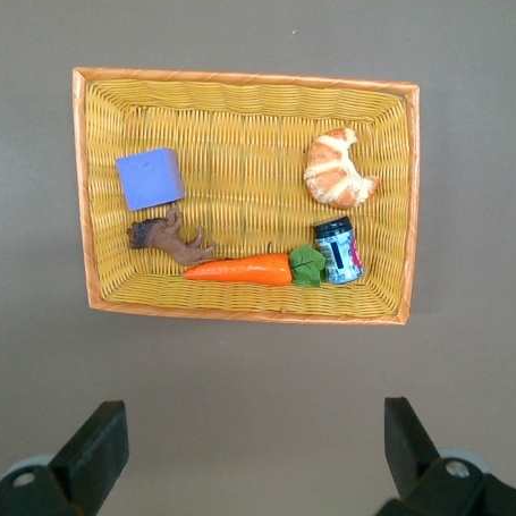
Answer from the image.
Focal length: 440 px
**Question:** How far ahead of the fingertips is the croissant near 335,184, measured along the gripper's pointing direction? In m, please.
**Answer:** 0.373 m

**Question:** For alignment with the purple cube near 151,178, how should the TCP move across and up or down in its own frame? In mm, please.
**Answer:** left 142 mm; up 97 mm

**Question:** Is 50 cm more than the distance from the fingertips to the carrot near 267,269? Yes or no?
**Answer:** yes

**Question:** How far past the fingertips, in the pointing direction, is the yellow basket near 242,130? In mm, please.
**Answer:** 416 mm

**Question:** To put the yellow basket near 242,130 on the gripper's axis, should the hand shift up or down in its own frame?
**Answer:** up

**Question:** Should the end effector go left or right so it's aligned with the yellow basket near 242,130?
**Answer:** left

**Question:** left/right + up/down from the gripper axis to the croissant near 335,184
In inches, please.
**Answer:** right 2.9 in; up 3.6 in

